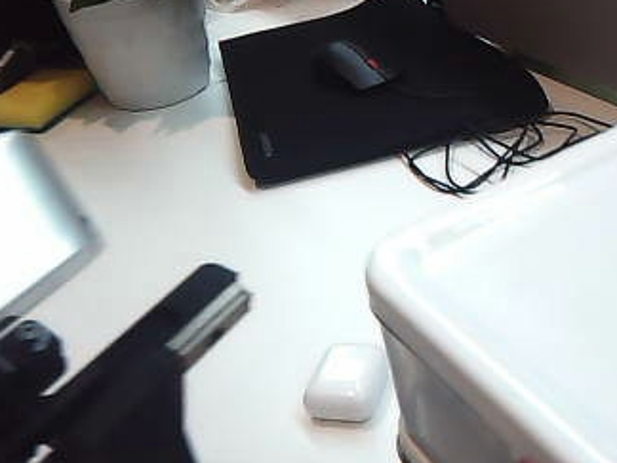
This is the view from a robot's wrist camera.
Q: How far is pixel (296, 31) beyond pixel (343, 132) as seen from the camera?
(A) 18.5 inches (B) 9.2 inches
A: (B) 9.2 inches
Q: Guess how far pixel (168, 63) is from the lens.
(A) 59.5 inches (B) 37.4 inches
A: (B) 37.4 inches
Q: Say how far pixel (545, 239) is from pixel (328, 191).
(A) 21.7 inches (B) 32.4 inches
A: (A) 21.7 inches
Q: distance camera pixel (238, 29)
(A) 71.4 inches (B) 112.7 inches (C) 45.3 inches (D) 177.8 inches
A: (C) 45.3 inches
